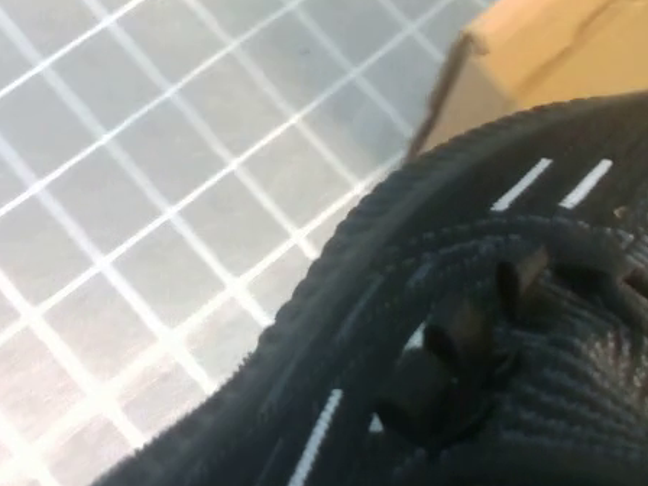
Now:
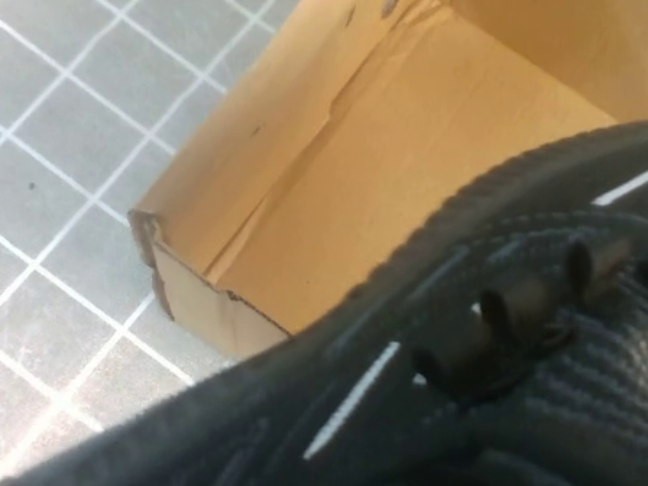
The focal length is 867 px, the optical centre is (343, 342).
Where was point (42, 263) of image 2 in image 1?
[300, 120]
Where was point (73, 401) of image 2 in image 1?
[306, 239]
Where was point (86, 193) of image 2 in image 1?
[349, 66]
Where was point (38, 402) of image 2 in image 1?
[279, 235]
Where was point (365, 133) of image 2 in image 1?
[599, 63]
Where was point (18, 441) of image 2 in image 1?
[258, 262]
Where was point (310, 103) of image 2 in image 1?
[581, 7]
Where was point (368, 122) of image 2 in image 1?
[603, 54]
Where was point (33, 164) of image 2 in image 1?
[308, 34]
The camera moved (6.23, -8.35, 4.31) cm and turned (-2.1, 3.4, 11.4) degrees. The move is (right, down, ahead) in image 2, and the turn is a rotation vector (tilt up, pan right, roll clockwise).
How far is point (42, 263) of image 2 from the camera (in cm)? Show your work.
In image 1: (300, 120)
Lens distortion: small
Without the rotation = (300, 120) rotated by (2.1, -3.4, -11.4) degrees = (201, 103)
Disparity in y = 103 - 263 = -160 px
Pixels from centre = 103 - 342 = -239 px
Depth = (focal length * move down - pixels from centre * move ahead) / disparity = (867 * (-8.35) - (-239) * 4.31) / (-160) = (-7239.45 - (-1030.09)) / (-160) = -6209.36 / (-160) = 38.8 cm
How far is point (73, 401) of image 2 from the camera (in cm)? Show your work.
In image 1: (306, 239)
Lens distortion: small
Without the rotation = (306, 239) rotated by (2.1, -3.4, -11.4) degrees = (231, 221)
Disparity in y = 221 - 401 = -180 px
Pixels from centre = 221 - 342 = -121 px
Depth = (focal length * move down - pixels from centre * move ahead) / disparity = (867 * (-8.35) - (-121) * 4.31) / (-180) = (-7239.45 - (-521.51)) / (-180) = -6717.94 / (-180) = 37.3 cm
